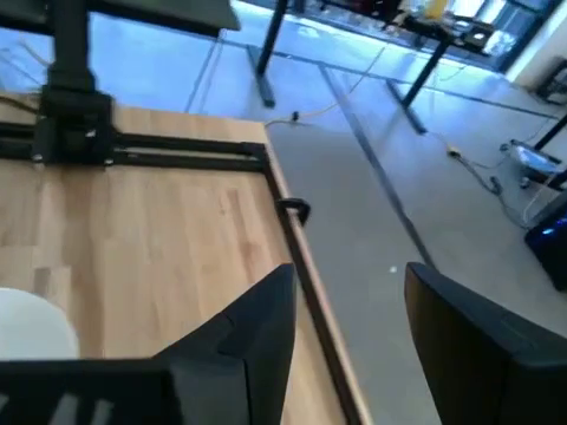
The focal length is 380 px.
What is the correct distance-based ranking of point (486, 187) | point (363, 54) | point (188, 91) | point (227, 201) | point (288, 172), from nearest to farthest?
point (227, 201) → point (288, 172) → point (188, 91) → point (486, 187) → point (363, 54)

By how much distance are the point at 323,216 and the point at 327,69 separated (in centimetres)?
202.4

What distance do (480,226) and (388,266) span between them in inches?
41.96

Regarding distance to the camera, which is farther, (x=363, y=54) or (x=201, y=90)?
(x=363, y=54)

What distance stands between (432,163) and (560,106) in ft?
13.534

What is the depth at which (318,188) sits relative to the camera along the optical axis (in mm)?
2373

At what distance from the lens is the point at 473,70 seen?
5094 mm

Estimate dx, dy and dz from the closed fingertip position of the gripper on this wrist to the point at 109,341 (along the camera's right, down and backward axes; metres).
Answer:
(-0.263, 0.162, -0.449)

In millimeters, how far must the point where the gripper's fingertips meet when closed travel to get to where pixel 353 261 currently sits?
1990

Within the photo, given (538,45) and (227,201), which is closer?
(227,201)

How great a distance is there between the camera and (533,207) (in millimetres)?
3147

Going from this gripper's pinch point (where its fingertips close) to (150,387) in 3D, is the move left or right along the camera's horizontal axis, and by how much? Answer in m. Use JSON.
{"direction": "left", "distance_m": 0.033}

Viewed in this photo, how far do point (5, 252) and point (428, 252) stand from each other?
2152mm

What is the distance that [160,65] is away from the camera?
2.792m

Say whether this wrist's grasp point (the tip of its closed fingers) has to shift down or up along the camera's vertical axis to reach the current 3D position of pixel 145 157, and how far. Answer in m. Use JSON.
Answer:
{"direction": "up", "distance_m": 0.130}

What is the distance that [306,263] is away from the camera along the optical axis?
0.742 metres

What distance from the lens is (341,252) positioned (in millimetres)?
2060

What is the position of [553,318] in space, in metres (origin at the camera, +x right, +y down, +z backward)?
(1.700, 0.668, -2.254)

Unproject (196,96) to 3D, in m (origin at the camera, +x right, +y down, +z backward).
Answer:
(-0.585, -0.794, -2.680)

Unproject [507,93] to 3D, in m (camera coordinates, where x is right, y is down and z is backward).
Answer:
(3.127, -1.663, -5.074)

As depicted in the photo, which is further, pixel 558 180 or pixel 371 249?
pixel 558 180

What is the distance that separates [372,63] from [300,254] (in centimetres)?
387.8

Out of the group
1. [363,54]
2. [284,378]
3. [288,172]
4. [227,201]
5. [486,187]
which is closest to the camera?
[284,378]

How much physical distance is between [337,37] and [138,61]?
7.887 ft

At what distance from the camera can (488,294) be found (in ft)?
7.271

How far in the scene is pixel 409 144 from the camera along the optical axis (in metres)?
3.175

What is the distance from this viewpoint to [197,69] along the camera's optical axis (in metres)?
2.923
